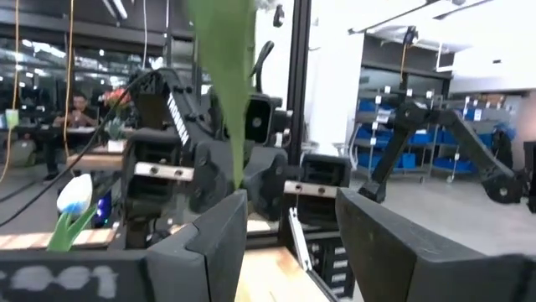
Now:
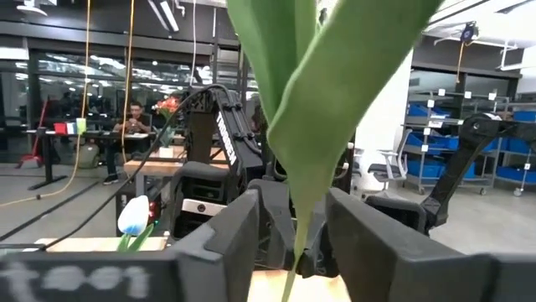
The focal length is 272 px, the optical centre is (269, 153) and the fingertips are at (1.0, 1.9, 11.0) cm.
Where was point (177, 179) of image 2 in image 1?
[128, 145]
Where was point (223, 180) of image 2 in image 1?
[174, 144]
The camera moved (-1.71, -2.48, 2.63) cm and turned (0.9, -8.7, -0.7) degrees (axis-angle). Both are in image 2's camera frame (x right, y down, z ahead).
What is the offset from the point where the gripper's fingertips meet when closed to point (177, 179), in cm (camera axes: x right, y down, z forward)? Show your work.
Match in image 1: (128, 145)
Lens distortion: small
Corrected for the turn = (128, 145) rotated by (-0.9, 8.7, 0.7) degrees = (177, 148)
Disparity in y = 148 - 179 = -31 px
Pixels from centre = 148 - 153 = -5 px
Depth = (focal length × move down - pixels from centre × move ahead) / disparity = (272 × (-2.48) - (-5) × 2.63) / (-31) = (-674.56 - (-13.15)) / (-31) = -661.41 / (-31) = 21.3 cm
Right of the camera = (x - centre x) × depth / focal length = (177 - 269) × 21.3 / 272 = -7.2 cm
Down from the camera = (y - centre y) × depth / focal length = (179 - 153) × 21.3 / 272 = 2.0 cm
From the fingertips = (right, down, depth) - fingertips = (-7.2, 2.0, 21.3) - (1.0, 1.9, 11.0) = (-8.2, 0.1, 10.3) cm
Would the fingertips close on that exact spot? no
